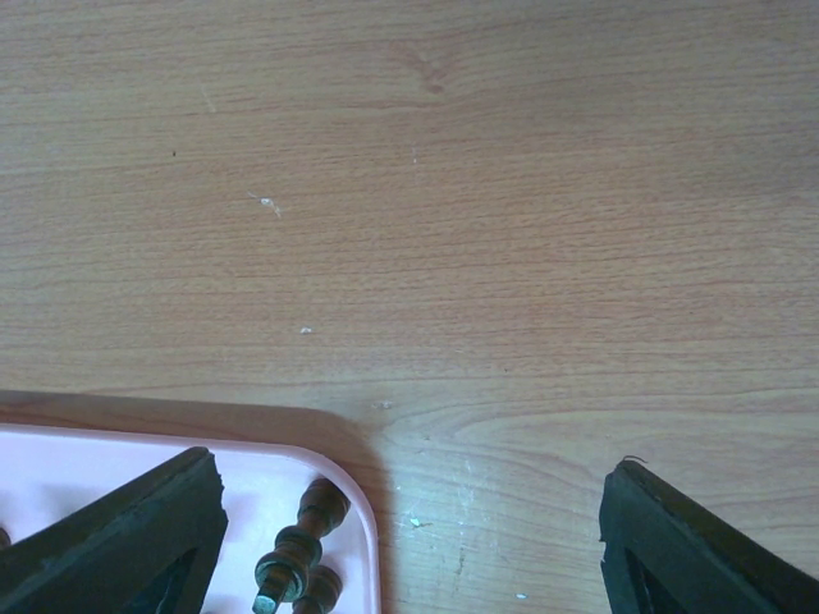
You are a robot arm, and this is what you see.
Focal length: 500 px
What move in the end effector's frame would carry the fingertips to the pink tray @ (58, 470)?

left 158 millimetres, down 88 millimetres and forward 91 millimetres

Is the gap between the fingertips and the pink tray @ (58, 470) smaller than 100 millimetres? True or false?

false

